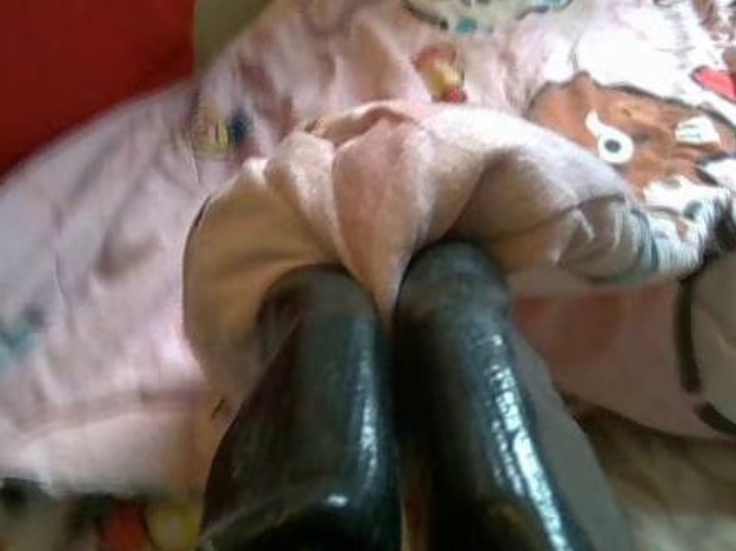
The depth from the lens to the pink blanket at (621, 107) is 24.5 in.
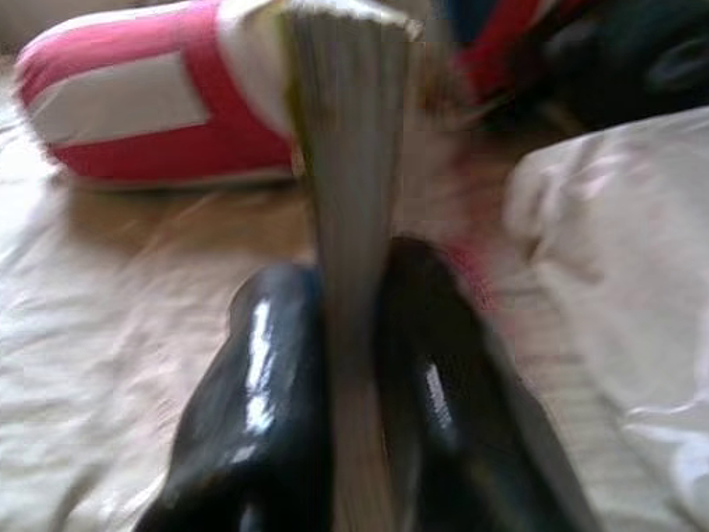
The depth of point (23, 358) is 18.9 in.
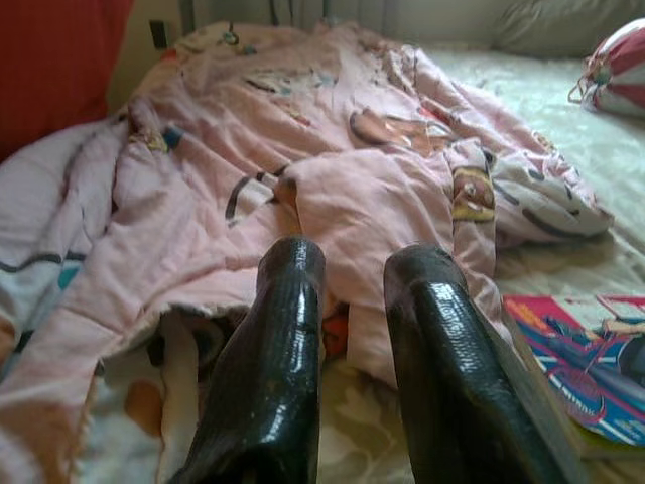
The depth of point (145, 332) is 8.4 in.
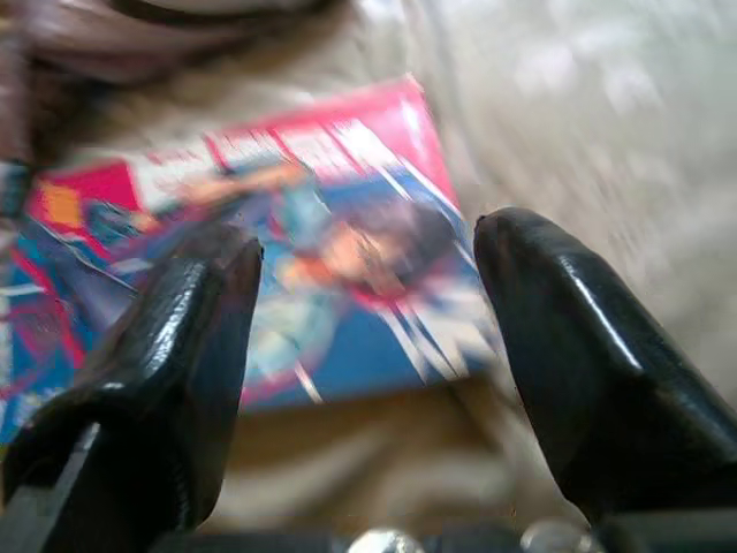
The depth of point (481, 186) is 7.5 in.
